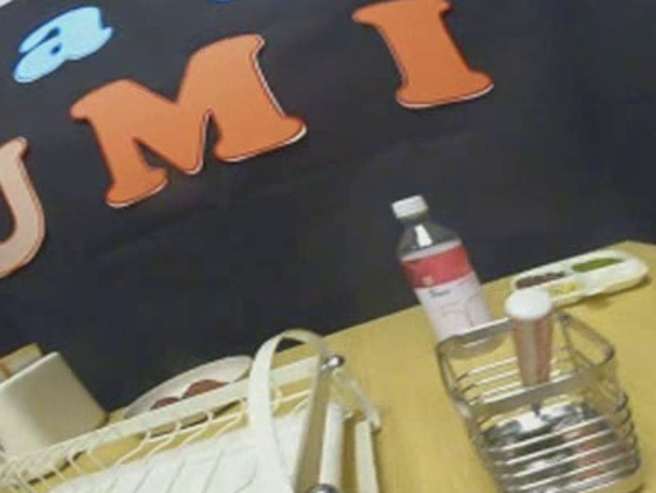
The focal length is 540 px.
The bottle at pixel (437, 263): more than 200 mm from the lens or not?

yes

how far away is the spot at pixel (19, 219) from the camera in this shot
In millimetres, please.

about 849 mm

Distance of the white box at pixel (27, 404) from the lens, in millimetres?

about 609 mm

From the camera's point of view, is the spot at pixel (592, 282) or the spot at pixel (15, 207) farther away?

the spot at pixel (15, 207)

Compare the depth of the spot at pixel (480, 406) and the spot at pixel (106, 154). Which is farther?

the spot at pixel (106, 154)

